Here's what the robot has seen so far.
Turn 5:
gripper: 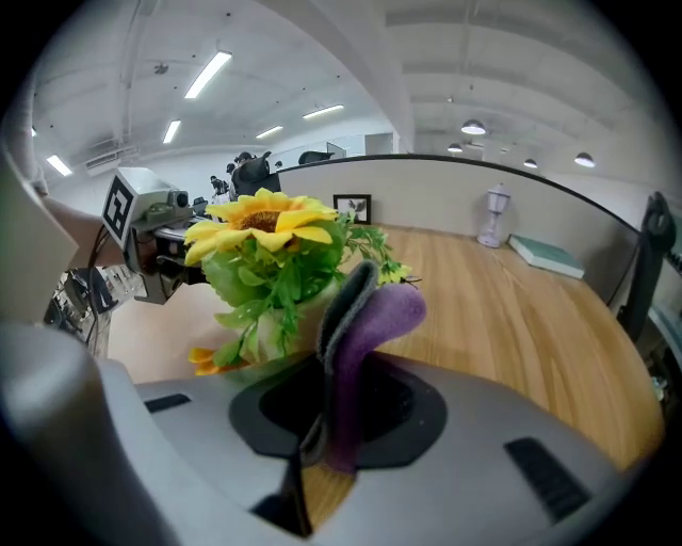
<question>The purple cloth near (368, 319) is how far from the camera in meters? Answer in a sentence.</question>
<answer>The distance from the camera to the purple cloth near (368, 319) is 0.09 m.</answer>
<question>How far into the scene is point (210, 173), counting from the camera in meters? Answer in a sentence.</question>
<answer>Point (210, 173) lies at roughly 3.76 m from the camera.</answer>
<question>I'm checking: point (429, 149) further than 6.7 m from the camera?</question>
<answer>nope</answer>
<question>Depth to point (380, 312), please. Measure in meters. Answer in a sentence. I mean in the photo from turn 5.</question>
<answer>The distance between the lens and point (380, 312) is 0.09 m.</answer>
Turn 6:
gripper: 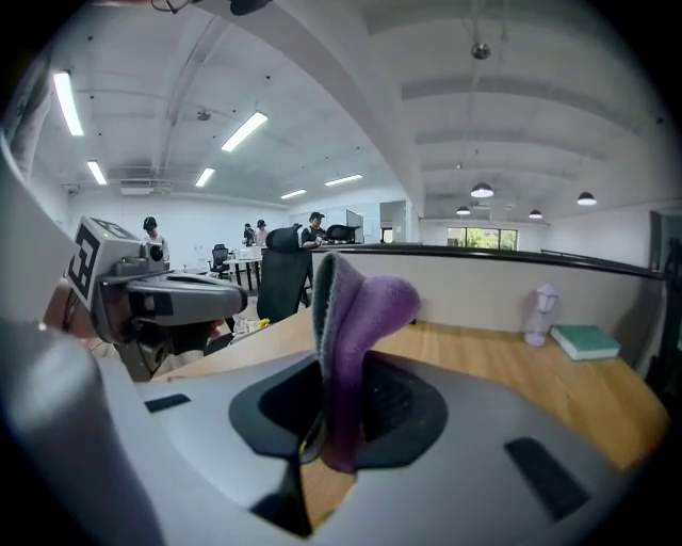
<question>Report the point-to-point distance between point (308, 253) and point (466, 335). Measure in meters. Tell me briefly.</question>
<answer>Straight-line distance, point (308, 253) to point (466, 335): 0.79 m.</answer>
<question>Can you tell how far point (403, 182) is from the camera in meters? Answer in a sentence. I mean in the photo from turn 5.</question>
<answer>Measured from the camera, point (403, 182) is 0.49 m away.</answer>
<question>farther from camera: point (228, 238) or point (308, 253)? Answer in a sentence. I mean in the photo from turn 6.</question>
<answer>Of the two, point (228, 238) and point (308, 253), the farther is point (228, 238).</answer>
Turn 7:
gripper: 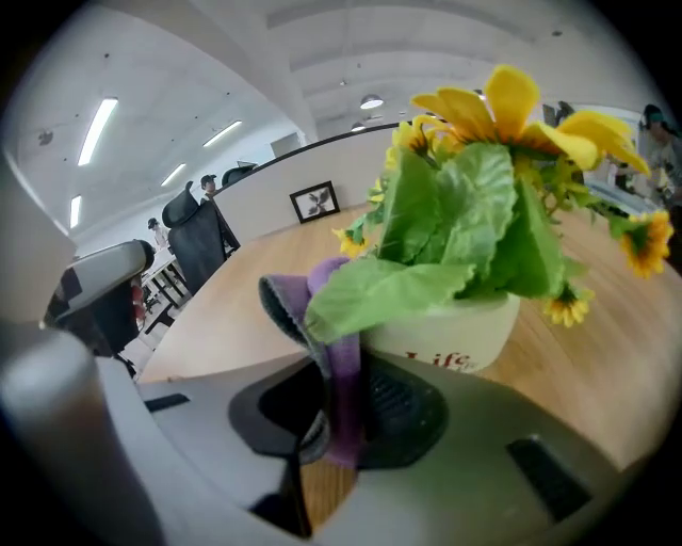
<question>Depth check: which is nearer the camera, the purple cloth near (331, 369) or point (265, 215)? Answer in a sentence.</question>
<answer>When the purple cloth near (331, 369) and point (265, 215) are compared by distance to the camera, the closer is the purple cloth near (331, 369).</answer>
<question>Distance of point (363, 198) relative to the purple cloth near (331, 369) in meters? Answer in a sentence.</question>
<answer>The distance of the purple cloth near (331, 369) from point (363, 198) is about 0.57 m.</answer>
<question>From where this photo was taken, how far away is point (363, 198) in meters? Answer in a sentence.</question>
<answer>Point (363, 198) sits 0.55 m from the camera.</answer>
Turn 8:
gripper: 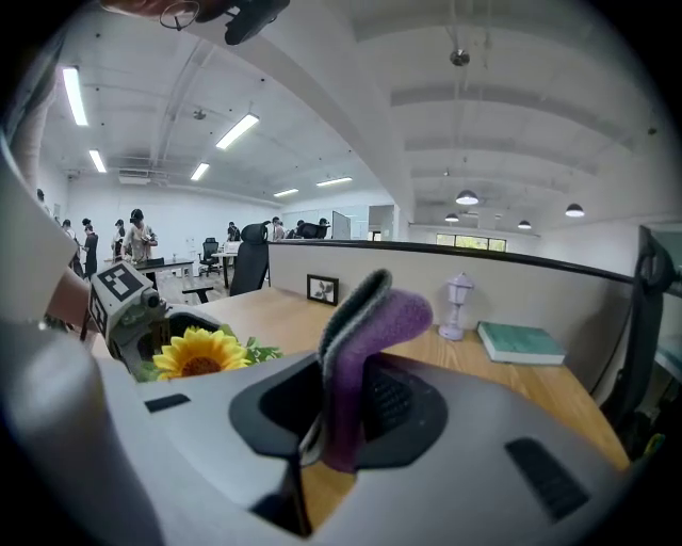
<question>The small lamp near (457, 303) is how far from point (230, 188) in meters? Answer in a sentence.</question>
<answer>The estimated distance from the small lamp near (457, 303) to point (230, 188) is 6.70 m.</answer>
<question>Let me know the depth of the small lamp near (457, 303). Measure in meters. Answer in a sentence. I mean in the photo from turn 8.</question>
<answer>The distance between the lens and the small lamp near (457, 303) is 0.38 m.</answer>
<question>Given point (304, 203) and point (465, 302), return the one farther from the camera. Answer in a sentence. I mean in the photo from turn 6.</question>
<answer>Comparing point (304, 203) with point (465, 302), the object at greater depth is point (304, 203).</answer>
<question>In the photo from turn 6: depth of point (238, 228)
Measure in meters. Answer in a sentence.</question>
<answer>Seen from the camera, point (238, 228) lies at a depth of 4.94 m.</answer>
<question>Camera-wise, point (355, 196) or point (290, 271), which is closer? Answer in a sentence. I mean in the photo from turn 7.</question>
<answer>When point (355, 196) and point (290, 271) are compared by distance to the camera, the closer is point (290, 271).</answer>
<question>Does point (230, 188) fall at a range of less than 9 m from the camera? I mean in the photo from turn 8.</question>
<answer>yep</answer>
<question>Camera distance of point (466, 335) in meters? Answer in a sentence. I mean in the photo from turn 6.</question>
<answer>By my estimate, point (466, 335) is 0.40 m from the camera.</answer>
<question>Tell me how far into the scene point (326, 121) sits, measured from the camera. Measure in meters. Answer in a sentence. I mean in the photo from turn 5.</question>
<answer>The z-distance from the camera to point (326, 121) is 3.79 m.</answer>
